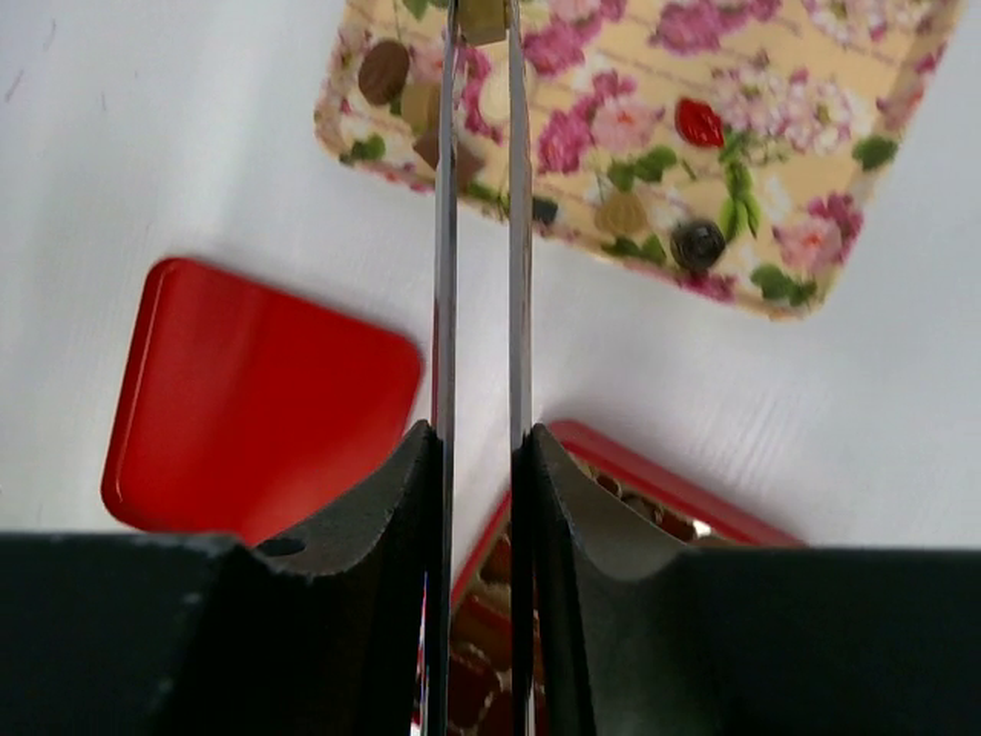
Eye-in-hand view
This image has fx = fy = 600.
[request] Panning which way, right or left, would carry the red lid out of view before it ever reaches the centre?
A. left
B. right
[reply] B.
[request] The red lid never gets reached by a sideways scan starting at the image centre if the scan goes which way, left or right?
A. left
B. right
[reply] B.
